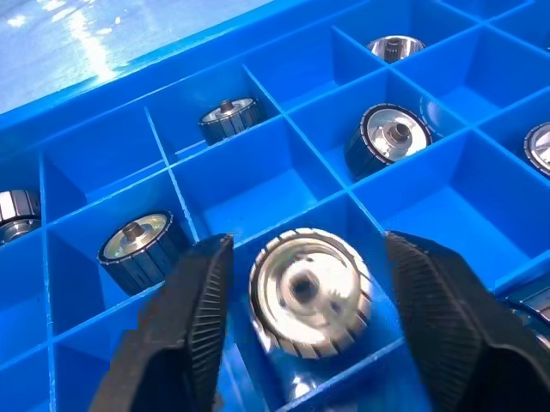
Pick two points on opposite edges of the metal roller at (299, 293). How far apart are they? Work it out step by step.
True size ≈ 3.9 cm
Endpoints: (249, 293), (371, 293)
Size in the image = 371 - 249 = 122 px
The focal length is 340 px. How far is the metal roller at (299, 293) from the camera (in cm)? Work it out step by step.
Depth = focal length * true size / size in the image = 340 * 3.9 / 122 = 10.9 cm
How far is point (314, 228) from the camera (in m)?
0.129
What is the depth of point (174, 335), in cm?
6.1
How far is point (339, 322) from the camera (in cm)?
10.2
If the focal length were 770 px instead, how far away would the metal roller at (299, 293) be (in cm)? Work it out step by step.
Depth = focal length * true size / size in the image = 770 * 3.9 / 122 = 24.6 cm
